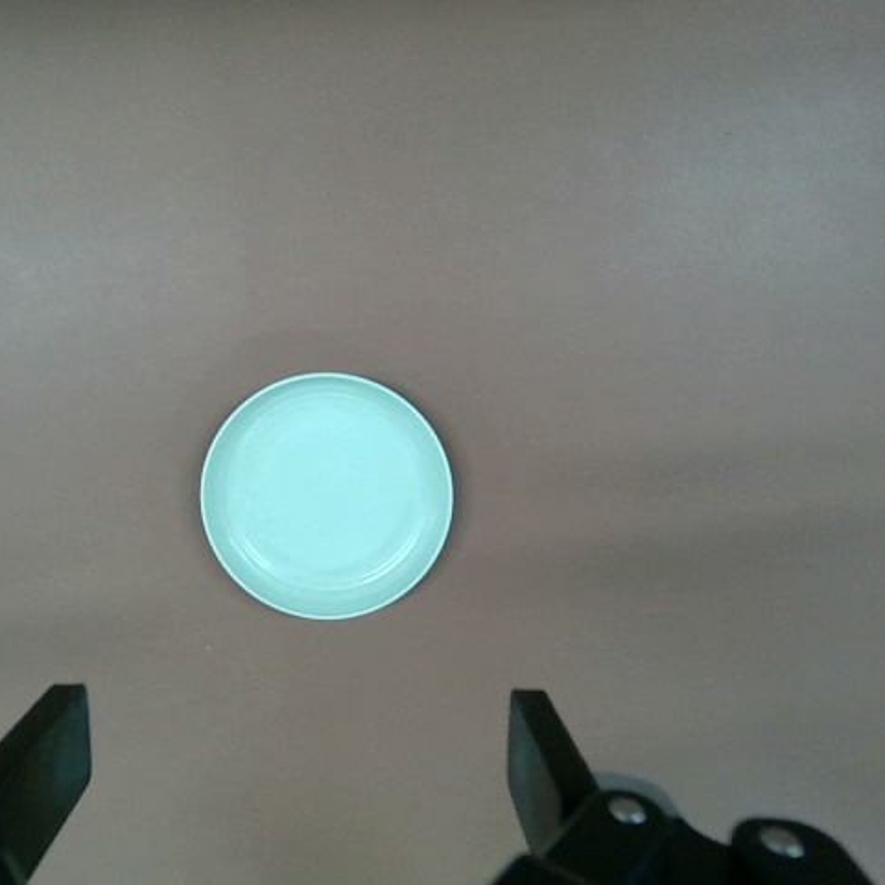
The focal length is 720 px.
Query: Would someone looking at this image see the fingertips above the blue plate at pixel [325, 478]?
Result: no
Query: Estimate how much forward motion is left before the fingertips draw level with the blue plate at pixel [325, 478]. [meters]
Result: roughly 0.417 meters
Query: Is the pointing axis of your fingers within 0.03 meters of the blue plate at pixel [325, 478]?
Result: yes
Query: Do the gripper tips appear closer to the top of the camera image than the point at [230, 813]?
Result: yes
